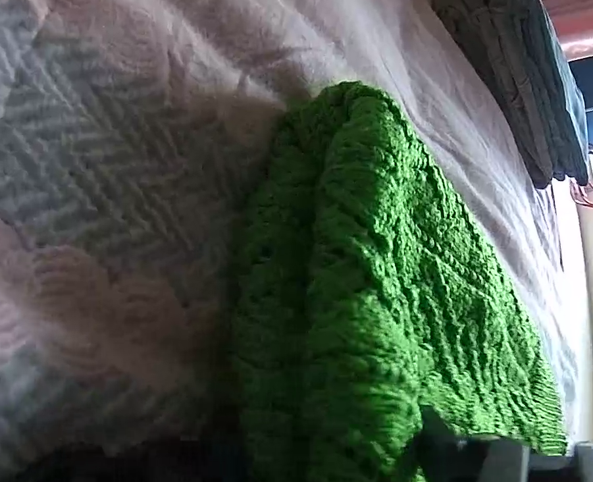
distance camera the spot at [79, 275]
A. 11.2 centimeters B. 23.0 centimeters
A
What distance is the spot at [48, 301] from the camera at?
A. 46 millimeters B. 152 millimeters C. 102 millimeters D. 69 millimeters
C
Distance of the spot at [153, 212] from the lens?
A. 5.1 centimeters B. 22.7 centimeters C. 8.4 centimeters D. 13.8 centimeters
D
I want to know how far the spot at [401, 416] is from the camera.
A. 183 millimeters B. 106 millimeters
B
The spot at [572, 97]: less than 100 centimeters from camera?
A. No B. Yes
B
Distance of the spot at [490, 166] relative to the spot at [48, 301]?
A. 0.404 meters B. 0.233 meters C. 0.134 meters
A
